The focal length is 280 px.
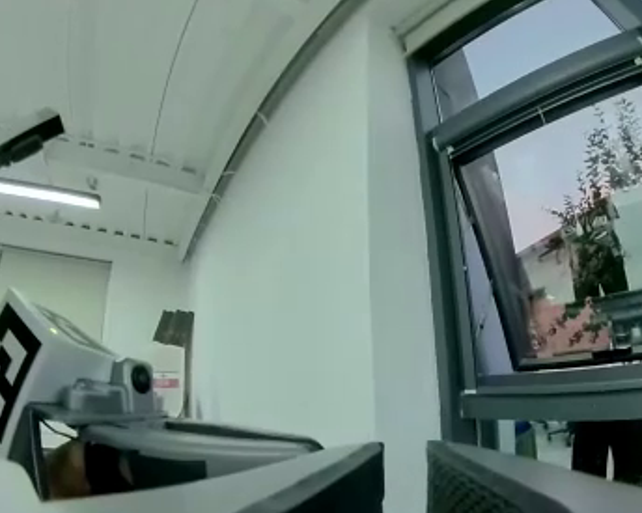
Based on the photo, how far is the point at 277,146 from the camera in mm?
1567

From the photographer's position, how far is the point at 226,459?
0.09m

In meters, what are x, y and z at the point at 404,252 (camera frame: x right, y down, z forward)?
(0.213, -0.013, 0.718)

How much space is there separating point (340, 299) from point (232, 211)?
5.358 feet

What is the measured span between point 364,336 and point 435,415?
0.964ft

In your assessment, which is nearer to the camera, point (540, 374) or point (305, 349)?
point (540, 374)

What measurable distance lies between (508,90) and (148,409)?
3.410 feet

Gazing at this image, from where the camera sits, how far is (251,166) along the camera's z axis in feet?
6.51

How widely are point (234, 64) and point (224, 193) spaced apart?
113.6cm

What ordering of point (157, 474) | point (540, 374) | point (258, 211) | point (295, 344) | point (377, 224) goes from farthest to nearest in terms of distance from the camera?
1. point (258, 211)
2. point (295, 344)
3. point (377, 224)
4. point (540, 374)
5. point (157, 474)

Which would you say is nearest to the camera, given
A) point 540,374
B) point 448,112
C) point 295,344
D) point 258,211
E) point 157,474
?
point 157,474

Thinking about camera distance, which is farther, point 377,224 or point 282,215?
point 282,215

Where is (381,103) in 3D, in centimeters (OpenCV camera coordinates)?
(17.6, -51.0, 88.9)

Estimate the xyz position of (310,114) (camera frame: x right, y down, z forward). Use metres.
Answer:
(-0.064, -0.627, 1.249)

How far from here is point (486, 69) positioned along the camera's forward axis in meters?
0.97

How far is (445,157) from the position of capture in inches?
34.41

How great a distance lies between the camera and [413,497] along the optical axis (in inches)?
18.85

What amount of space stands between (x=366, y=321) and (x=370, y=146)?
1.596ft

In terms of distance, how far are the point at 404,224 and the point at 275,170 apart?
2.984 feet

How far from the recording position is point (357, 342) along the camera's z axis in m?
0.61

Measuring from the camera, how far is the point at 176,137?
7.874ft

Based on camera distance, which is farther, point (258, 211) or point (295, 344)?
point (258, 211)

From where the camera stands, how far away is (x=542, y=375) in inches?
18.00
